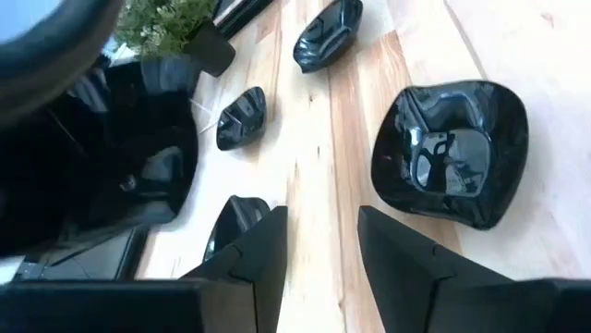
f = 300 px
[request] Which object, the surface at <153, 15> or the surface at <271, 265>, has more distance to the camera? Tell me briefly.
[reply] I'd go with the surface at <153, 15>.
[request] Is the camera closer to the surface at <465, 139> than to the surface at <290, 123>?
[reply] Yes
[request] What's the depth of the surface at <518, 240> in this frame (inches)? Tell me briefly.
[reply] That's 5.7 inches.
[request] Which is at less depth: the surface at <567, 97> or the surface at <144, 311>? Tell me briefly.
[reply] The surface at <144, 311>, it seems.
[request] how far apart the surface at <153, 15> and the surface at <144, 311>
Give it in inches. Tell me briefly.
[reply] Looks like 18.9 inches.
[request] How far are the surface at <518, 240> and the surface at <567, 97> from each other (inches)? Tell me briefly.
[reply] approx 3.3 inches
